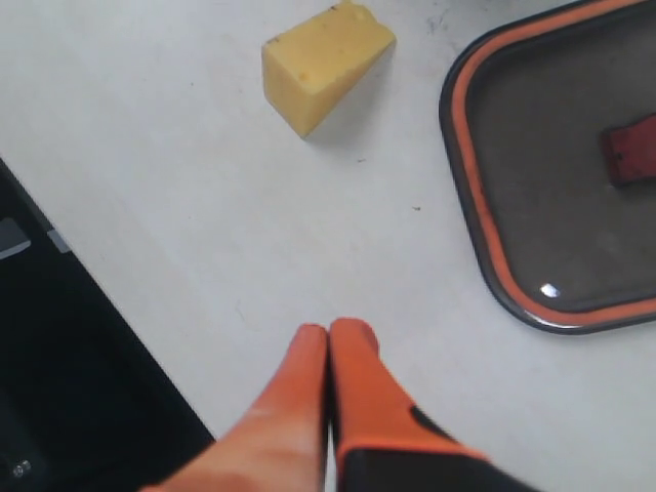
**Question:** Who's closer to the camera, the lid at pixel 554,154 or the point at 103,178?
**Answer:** the lid at pixel 554,154

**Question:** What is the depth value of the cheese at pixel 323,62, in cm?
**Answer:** 23.5 cm

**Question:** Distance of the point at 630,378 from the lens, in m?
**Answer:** 0.249 m

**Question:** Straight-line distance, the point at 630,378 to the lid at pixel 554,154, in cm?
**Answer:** 11.6 cm

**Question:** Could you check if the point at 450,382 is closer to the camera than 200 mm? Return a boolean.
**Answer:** false

